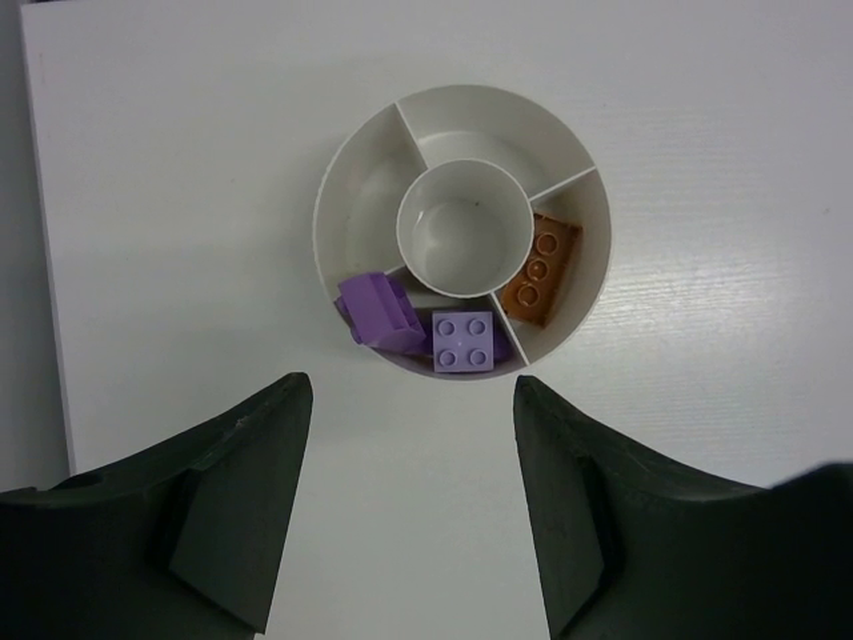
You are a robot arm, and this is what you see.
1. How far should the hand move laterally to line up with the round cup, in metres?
0.029 meters to the right
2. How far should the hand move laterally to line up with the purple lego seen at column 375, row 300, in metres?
0.019 meters to the left
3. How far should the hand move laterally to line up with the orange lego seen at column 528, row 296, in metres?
0.064 meters to the right
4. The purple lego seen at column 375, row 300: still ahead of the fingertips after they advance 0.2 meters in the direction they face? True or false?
False
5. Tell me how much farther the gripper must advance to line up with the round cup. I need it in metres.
About 0.174 meters
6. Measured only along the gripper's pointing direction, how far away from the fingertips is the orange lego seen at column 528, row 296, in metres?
About 0.128 meters
